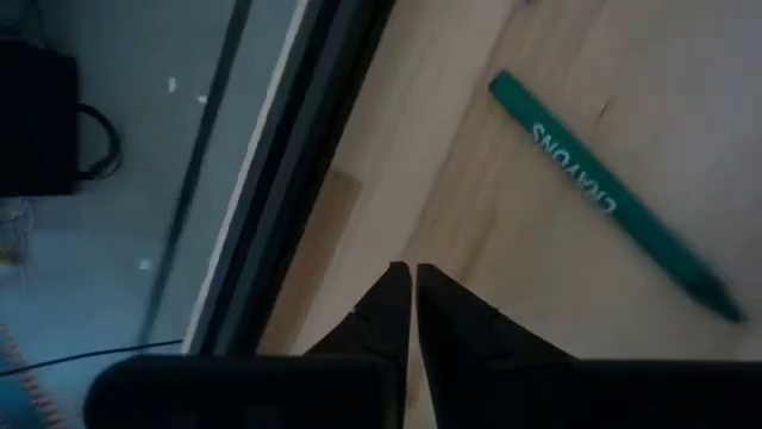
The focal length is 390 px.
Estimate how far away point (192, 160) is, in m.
1.391
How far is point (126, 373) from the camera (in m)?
0.034
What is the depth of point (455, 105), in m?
0.125
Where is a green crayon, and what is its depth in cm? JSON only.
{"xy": [613, 196], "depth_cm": 10.5}
